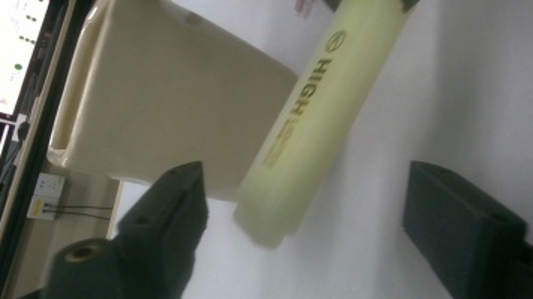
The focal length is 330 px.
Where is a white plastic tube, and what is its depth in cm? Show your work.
Location: (307, 133)
Edge pixels: (291, 95), (349, 126)
Apparent size = √((349 - 291)² + (126 - 95)²) = 66 px
Actual size ≈ 2.0 cm
Depth = focal length · actual size / apparent size = 330 · 2.0 / 66 = 10.0 cm
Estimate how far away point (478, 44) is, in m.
0.126
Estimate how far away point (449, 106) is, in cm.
12.9
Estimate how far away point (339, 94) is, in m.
0.094
